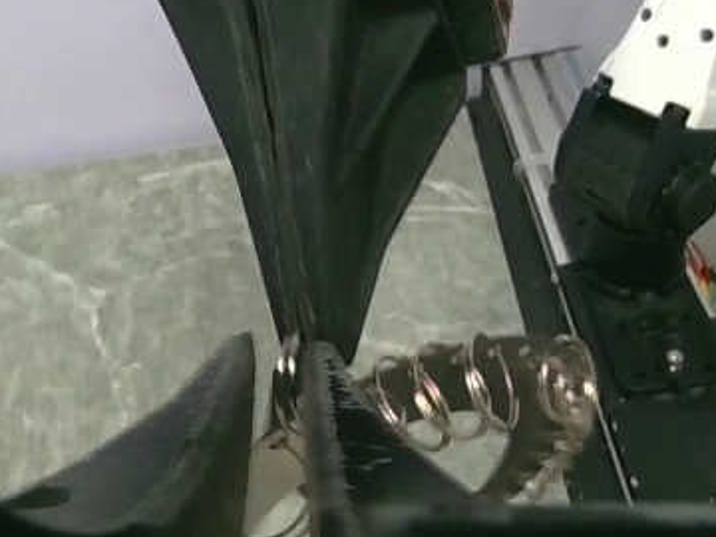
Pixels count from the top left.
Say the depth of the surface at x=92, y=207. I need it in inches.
About 27.4 inches
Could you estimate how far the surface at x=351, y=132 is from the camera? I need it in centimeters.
About 15.4 centimeters
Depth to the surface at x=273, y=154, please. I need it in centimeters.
About 14.7 centimeters
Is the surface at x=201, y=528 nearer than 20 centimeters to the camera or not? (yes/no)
Yes
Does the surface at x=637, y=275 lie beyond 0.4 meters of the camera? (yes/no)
Yes
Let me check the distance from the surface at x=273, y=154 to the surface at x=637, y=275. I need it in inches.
About 16.6 inches
